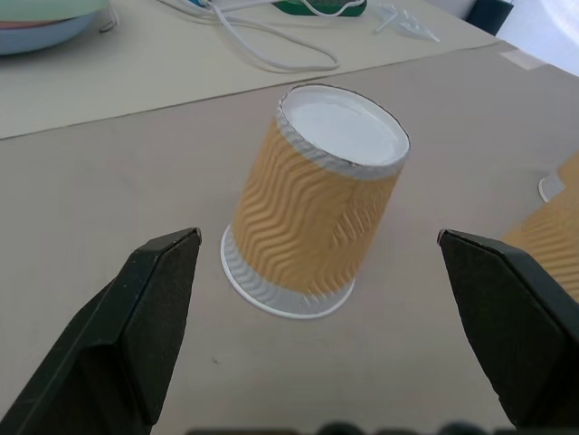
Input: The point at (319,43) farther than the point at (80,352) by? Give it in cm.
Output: 36.7 cm
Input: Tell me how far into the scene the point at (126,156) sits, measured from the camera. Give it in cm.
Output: 21.2 cm
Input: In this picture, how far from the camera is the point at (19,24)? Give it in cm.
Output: 22.5 cm
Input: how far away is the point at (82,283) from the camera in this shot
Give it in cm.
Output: 15.2 cm
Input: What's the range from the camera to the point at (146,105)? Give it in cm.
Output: 25.1 cm
